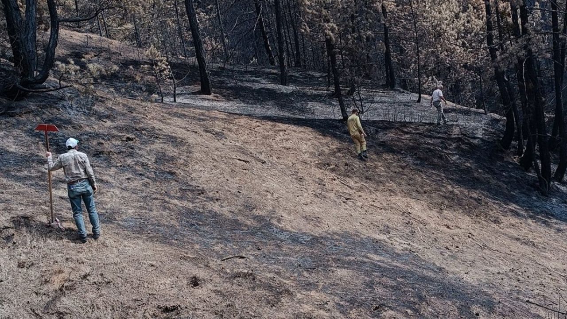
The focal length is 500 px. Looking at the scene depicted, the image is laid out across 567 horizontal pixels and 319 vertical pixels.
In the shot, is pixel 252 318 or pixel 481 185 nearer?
pixel 252 318

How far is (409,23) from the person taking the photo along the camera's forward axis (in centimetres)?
2828

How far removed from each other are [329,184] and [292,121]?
5.46 meters

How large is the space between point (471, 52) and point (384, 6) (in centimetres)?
563

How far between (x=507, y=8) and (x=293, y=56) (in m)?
22.9

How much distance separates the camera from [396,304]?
7.10 metres

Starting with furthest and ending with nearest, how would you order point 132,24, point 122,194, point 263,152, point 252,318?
point 132,24, point 263,152, point 122,194, point 252,318

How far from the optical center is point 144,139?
518 inches

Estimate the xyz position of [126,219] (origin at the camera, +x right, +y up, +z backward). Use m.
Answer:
(-2.74, -1.06, -8.66)

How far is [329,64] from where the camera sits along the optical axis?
27922 mm

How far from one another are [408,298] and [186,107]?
43.3ft

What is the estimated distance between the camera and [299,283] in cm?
727

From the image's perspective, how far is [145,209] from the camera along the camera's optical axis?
938 cm

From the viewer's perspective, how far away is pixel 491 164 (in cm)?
1925

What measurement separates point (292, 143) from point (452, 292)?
9386 mm

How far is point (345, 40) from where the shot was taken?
2062 centimetres

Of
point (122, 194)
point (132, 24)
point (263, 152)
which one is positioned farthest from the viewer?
point (132, 24)

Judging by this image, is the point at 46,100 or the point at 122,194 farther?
the point at 46,100

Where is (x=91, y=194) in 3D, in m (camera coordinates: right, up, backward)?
(-2.88, -0.53, -7.40)

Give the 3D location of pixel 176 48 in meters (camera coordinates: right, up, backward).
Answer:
(-8.75, 9.15, -40.69)

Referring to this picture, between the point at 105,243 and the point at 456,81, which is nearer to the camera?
the point at 105,243

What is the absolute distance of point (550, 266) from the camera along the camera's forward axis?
38.7 feet

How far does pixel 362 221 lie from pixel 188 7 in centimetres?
1250
